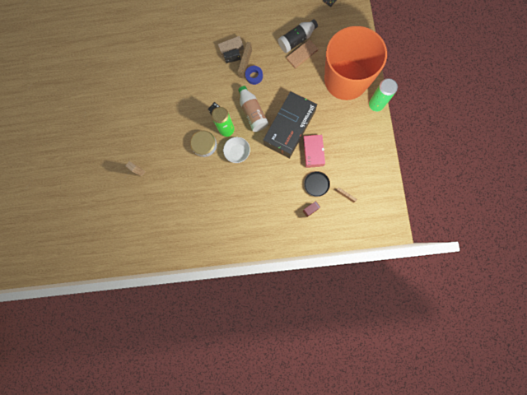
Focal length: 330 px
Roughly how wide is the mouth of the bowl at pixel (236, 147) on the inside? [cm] 8.5
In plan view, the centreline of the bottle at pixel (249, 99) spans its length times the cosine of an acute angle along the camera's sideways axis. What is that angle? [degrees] 65
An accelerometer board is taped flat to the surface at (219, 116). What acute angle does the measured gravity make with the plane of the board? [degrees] 89
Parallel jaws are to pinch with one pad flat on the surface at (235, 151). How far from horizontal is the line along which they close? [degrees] 89
